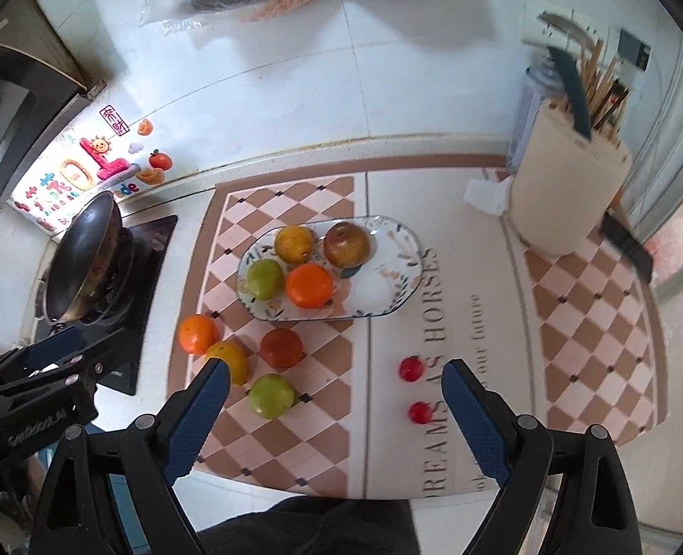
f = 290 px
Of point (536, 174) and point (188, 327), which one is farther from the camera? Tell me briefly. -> The more distant is point (188, 327).
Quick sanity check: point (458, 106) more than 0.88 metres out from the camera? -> No.
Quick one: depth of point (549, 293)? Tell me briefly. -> It's 0.352 metres away.
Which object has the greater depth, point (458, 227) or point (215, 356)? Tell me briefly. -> Point (458, 227), it's more distant.
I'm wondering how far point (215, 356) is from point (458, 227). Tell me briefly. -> It's about 0.409 metres.
